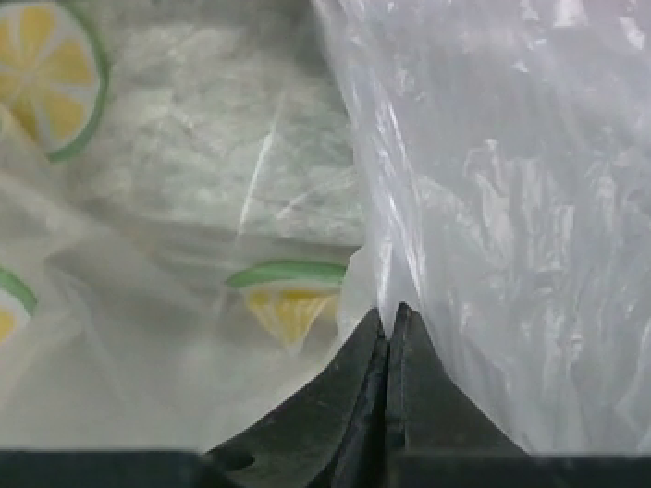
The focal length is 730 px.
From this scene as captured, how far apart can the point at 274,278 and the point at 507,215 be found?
85mm

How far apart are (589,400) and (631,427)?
0.016 meters

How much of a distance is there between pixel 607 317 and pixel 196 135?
0.495ft

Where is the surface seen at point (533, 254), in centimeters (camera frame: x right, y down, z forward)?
(6.2, 0.3, 21.3)

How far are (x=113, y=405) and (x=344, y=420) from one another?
0.196 meters

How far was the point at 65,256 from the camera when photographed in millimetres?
280

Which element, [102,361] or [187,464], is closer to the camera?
[187,464]

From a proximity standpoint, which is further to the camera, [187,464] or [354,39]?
[354,39]

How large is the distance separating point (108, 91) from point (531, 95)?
15.3cm

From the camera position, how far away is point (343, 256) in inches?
9.61

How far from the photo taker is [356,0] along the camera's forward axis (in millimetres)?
216

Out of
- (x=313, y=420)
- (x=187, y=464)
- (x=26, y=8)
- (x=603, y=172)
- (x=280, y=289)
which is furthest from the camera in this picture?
(x=26, y=8)

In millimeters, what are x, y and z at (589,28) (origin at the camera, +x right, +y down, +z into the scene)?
(78, -64, 206)

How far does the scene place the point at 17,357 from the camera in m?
0.266

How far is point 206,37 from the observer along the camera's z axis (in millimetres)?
255

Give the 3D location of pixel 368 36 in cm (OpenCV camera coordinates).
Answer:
(1.3, -6.2, 21.6)

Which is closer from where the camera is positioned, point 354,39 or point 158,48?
point 354,39

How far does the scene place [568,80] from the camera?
20.7 cm

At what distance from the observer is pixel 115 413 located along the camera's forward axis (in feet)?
0.873

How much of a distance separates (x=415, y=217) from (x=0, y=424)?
164 millimetres

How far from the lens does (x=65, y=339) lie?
0.268 meters

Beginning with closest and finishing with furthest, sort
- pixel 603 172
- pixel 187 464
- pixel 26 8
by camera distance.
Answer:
pixel 187 464
pixel 603 172
pixel 26 8

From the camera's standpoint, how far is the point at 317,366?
25.3cm
